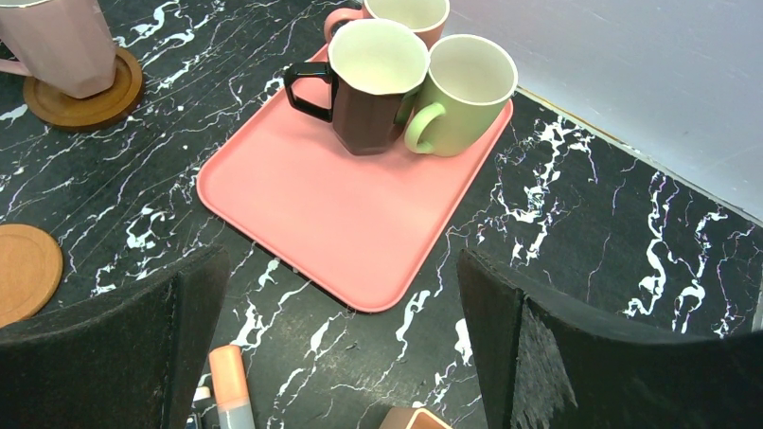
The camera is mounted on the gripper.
<question>Given the pink tray at 348,213 and the orange coaster at 11,258, which one is farther from the end-effector's fingertips?</question>
<answer>the orange coaster</answer>
<question>Which sideways direction is away from the pink cup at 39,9 for the gripper, left or right?</question>
<answer>right</answer>
<question>Looking at the picture, is the orange coaster at 11,258 down or up from the pink cup? Just say which.</question>
<answer>down</answer>
<question>Does a forward translation of 0.09m carry the gripper's fingertips past the point level with the pink cup? Yes or no?</question>
<answer>no</answer>
